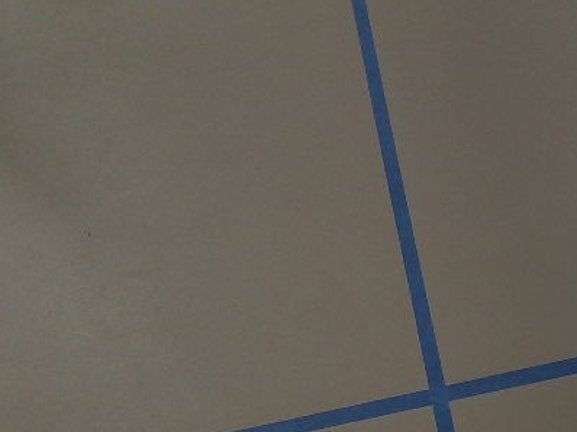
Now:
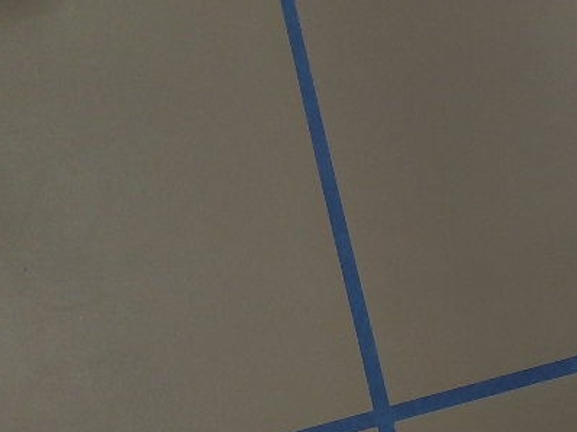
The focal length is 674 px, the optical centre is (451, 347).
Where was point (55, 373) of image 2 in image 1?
[116, 338]
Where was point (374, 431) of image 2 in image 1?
[429, 409]
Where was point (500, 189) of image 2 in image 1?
[563, 175]
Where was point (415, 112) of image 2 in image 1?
[479, 96]
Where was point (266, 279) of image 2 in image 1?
[326, 254]
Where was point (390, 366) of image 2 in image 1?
[447, 346]
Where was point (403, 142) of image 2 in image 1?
[467, 126]
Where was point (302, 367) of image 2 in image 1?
[359, 343]
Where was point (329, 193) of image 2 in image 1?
[392, 173]
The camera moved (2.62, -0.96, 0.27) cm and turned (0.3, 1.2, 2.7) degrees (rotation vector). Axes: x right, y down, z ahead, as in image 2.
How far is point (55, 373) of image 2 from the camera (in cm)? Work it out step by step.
In image 1: (116, 338)
Lens distortion: small
Corrected for the turn = (116, 338) rotated by (-0.3, -1.2, -2.7) degrees = (98, 358)
Parallax in x = 98 − 55 = 43 px
Pixels from centre = 98 − 451 = -353 px
Depth = (focal length × move right − pixels from centre × move ahead) ÷ parallax = (674 × 2.62 − (-353) × 0.27) ÷ 43 = (1765.88 − (-95.31)) ÷ 43 = 1861.19 ÷ 43 = 43.3 cm
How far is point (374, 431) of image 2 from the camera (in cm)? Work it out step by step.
In image 1: (429, 409)
Lens distortion: small
Corrected for the turn = (429, 409) rotated by (-0.3, -1.2, -2.7) degrees = (418, 414)
Parallax in x = 418 − 374 = 44 px
Pixels from centre = 418 − 451 = -33 px
Depth = (focal length × move right − pixels from centre × move ahead) ÷ parallax = (674 × 2.62 − (-33) × 0.27) ÷ 44 = (1765.88 − (-8.91)) ÷ 44 = 1774.79 ÷ 44 = 40.3 cm
